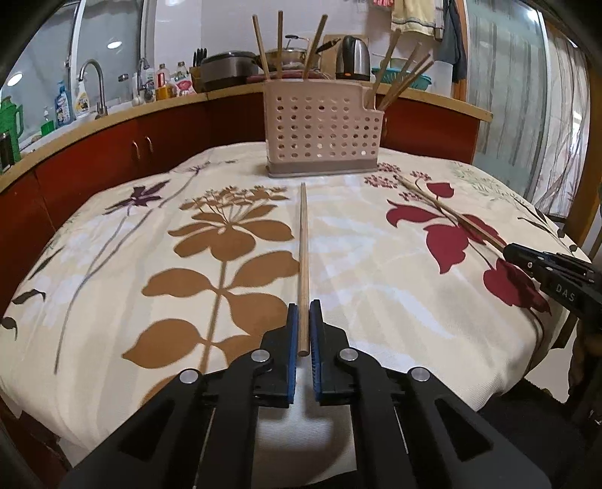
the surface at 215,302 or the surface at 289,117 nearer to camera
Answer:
the surface at 215,302
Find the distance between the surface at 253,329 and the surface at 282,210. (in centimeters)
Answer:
~14.7 centimeters
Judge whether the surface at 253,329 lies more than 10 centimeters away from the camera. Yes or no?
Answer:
yes
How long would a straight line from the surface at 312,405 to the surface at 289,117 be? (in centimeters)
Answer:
~31.3 centimeters
